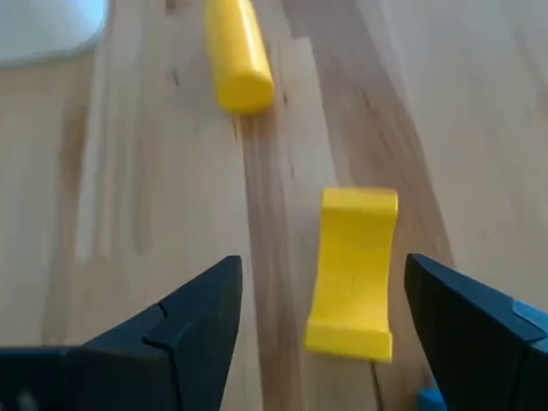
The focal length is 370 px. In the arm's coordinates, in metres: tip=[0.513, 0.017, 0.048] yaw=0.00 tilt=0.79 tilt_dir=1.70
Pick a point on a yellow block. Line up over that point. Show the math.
Yellow block: pixel (347, 330)
Where the gripper would land: (332, 293)
Offset right in the image: about 0.005 m
Offset up in the image: about -0.015 m
Image right, in the arm's axes = (cos(yaw), sin(yaw)) = (cos(0.00), sin(0.00)) = (1.000, 0.000)
Image up, in the arm's axes = (-sin(yaw), cos(yaw)) = (0.000, 1.000)
Move = offset right * image right + offset up * image up = 0.005 * (1.000, 0.000) + (-0.015) * (0.000, 1.000) = (0.005, -0.015) m
Target = tip + move = (0.513, 0.017) + (0.005, -0.015) = (0.518, 0.002) m
Length of the move = sqrt(0.005^2 + (-0.015)^2) = 0.016 m
Already lined up (within 0.02 m)? 0.016 < 0.02, so yes
